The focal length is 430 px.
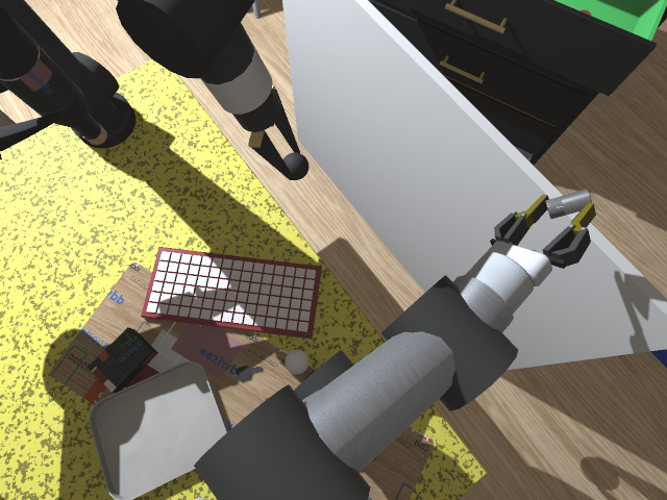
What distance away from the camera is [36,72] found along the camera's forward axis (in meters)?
0.48

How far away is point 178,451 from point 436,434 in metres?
0.42

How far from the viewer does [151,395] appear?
2.378ft

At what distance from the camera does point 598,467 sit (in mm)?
1301

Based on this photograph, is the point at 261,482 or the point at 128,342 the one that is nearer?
the point at 261,482

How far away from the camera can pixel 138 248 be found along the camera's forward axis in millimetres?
808

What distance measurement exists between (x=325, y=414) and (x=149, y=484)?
0.46 m

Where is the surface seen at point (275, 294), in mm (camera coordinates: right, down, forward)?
(-102, 78, 768)

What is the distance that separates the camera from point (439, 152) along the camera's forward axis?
87.7 centimetres

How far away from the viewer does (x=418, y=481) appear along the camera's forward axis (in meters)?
0.69

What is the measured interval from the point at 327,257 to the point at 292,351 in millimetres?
783

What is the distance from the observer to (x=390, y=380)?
422mm

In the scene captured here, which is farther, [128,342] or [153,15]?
[128,342]

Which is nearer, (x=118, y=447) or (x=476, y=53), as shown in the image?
(x=118, y=447)

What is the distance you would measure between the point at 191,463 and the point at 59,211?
0.53m

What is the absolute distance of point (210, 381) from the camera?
0.73 meters

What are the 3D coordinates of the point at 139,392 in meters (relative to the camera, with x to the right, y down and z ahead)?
(-0.325, 0.238, 0.726)
